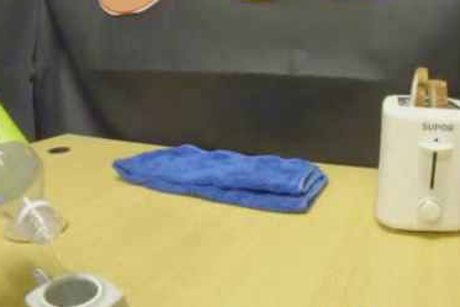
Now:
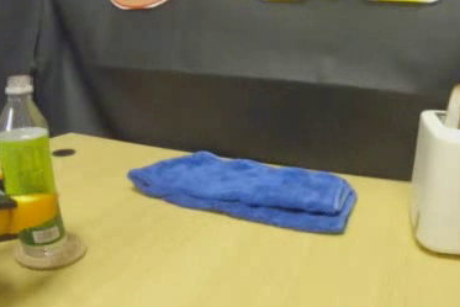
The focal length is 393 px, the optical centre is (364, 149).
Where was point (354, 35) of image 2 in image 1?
[323, 28]
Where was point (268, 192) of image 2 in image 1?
[238, 176]
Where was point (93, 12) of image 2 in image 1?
[85, 19]
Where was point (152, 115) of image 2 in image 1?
[141, 113]
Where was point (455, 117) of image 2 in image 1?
[414, 98]
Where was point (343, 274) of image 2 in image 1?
[297, 246]
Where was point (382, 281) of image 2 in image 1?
[334, 253]
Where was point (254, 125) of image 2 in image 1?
[234, 118]
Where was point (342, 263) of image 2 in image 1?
[299, 237]
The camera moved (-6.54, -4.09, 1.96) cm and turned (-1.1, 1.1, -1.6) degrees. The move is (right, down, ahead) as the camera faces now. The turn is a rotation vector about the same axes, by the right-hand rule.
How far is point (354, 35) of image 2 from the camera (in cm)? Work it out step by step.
Match in image 1: (323, 28)
Lens distortion: too large to triangulate
Depth by eye ≈ 67.9 cm
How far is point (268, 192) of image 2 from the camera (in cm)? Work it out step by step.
Match in image 1: (238, 176)
Lens distortion: too large to triangulate
Depth by eye ≈ 57.2 cm
